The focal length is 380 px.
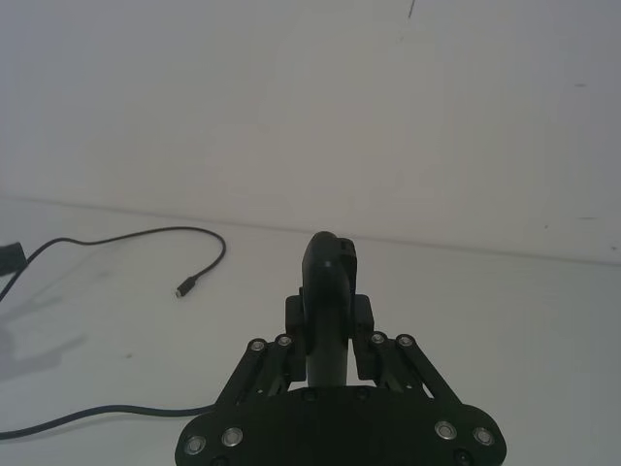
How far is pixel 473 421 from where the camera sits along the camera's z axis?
101mm

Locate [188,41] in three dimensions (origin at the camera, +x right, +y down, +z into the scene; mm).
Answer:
(-137, -220, 435)

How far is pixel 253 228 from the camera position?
517 millimetres

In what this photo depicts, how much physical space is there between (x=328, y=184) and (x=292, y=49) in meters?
0.167

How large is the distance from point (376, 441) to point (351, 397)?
0.054 feet

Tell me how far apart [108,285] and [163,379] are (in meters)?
0.148

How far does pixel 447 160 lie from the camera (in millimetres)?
457

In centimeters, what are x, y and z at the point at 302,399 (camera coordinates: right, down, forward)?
(-0.2, 4.8, 11.0)

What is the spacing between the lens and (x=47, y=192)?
57.6 centimetres

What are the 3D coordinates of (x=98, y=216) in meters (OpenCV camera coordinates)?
(-0.297, -0.025, 0.538)

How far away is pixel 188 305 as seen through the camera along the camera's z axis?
0.381m

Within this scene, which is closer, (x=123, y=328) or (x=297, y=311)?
(x=297, y=311)

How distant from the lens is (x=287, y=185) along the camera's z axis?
0.509m

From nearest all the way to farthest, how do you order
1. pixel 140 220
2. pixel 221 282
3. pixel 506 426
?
pixel 506 426 < pixel 221 282 < pixel 140 220

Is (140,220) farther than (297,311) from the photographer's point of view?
Yes

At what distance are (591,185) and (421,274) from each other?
22.6 cm

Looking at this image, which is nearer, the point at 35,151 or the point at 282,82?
the point at 282,82

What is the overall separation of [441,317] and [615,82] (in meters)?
0.299

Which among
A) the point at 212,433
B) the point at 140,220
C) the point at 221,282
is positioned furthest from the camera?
the point at 140,220

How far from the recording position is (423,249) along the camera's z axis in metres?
0.484

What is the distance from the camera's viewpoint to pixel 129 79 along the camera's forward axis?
0.469 meters

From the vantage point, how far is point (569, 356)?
1.122ft

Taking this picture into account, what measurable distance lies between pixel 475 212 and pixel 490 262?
0.067 meters
